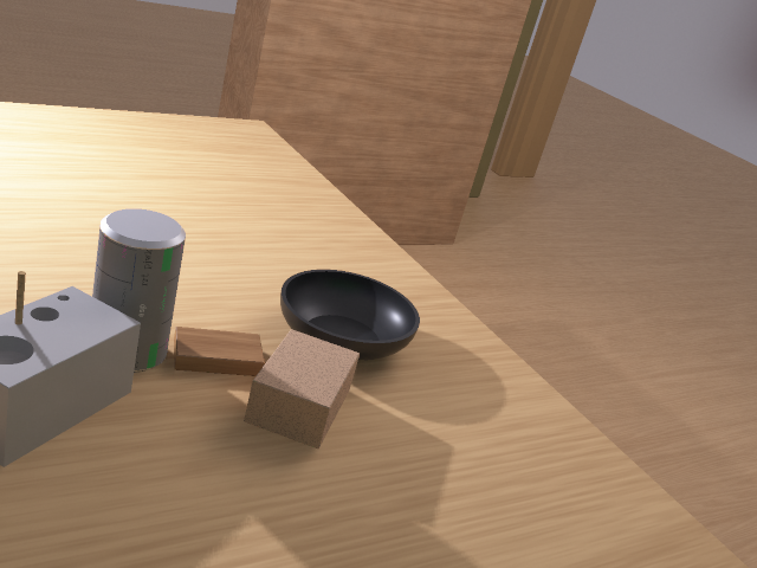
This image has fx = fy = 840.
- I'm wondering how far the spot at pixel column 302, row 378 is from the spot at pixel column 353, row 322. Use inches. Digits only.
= 7.4
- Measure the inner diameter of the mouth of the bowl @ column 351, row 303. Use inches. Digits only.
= 5.1
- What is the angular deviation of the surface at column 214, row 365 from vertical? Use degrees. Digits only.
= 1
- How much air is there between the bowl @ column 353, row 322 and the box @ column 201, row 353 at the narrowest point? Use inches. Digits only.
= 1.2
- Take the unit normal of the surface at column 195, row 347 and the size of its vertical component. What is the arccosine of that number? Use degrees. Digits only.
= 0
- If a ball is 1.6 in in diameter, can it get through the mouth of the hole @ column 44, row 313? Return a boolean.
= False
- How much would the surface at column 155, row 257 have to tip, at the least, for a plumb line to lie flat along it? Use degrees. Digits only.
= 0
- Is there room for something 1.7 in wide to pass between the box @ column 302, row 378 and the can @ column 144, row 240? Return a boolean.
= True
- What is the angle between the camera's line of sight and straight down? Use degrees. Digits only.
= 64
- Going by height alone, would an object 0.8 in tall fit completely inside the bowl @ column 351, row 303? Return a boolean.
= True
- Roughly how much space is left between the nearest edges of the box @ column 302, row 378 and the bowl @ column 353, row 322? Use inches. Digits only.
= 0.7
